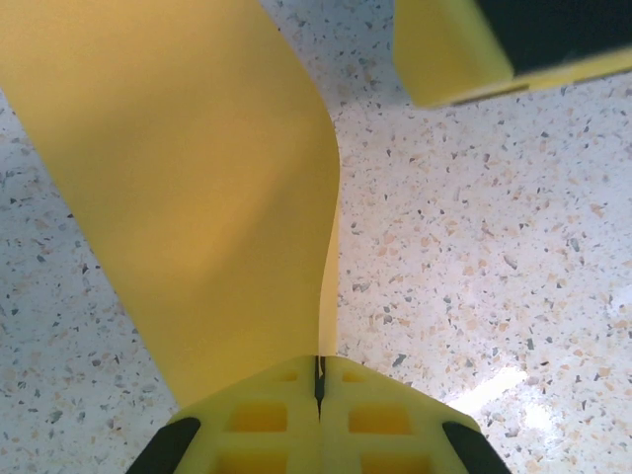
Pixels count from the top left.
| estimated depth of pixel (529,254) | 14.2 cm |
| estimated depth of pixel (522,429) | 13.4 cm |
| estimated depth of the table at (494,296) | 13.9 cm |
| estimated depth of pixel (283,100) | 14.3 cm |
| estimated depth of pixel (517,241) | 14.2 cm |
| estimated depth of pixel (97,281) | 13.1 cm |
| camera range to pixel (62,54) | 13.9 cm |
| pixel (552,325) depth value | 13.9 cm |
